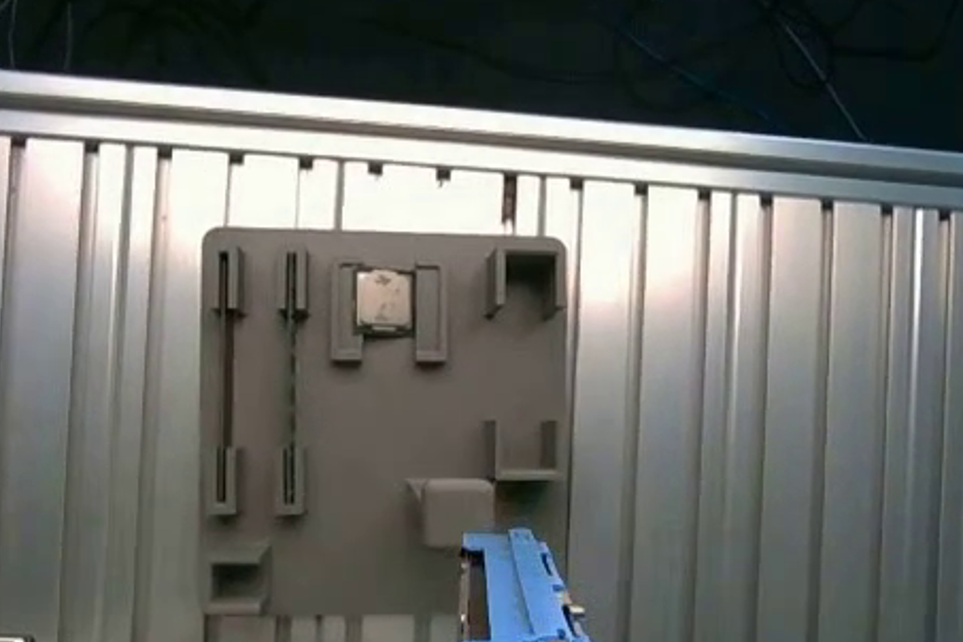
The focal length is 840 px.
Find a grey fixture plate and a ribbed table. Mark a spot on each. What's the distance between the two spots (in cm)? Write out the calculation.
Grey fixture plate: at (383, 411), depth ≈ 47.7 cm
Ribbed table: at (817, 453), depth ≈ 51.9 cm
Offset across the image ≈ 26.5 cm
Depth offset = 51.9 - 47.7 = 4.2 cm
Distance = sqrt(offset across the image^2 + depth offset^2) = sqrt(26.5^2 + 4.2^2) = 26.8 cm
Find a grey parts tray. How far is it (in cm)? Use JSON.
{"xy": [370, 477], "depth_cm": 47.6}
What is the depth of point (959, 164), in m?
0.529
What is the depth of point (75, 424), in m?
0.470
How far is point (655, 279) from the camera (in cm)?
51.0
